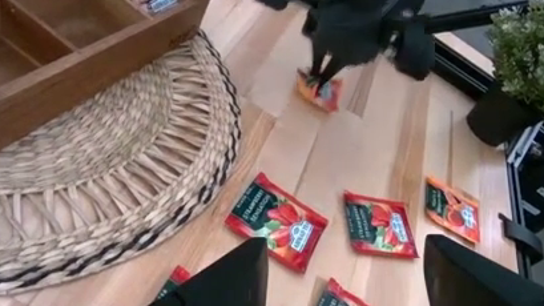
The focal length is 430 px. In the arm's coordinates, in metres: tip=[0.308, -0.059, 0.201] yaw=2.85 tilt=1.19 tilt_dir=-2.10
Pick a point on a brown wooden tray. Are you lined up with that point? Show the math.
Brown wooden tray: at (21, 45)
Spot straight below the gripper: below the picture
Error right in the picture ≈ -0.160 m
Error up in the picture ≈ 0.229 m
Picture right, in the arm's axes = (cos(yaw), sin(yaw)) = (cos(2.85), sin(2.85)) = (-0.958, 0.287)
Picture up, in the arm's axes = (-sin(yaw), cos(yaw)) = (-0.287, -0.958)
Move = error right · picture right + error up · picture up = -0.160 · (-0.958, 0.287) + 0.229 · (-0.287, -0.958) = (0.088, -0.265) m
Goal = tip + move = (0.308, -0.059) + (0.088, -0.265) = (0.396, -0.324) m
Distance to move = √(0.088² + (-0.265)²) = 0.279 m
Lined up (within 0.02 m)? 0.279 ≥ 0.02, so no
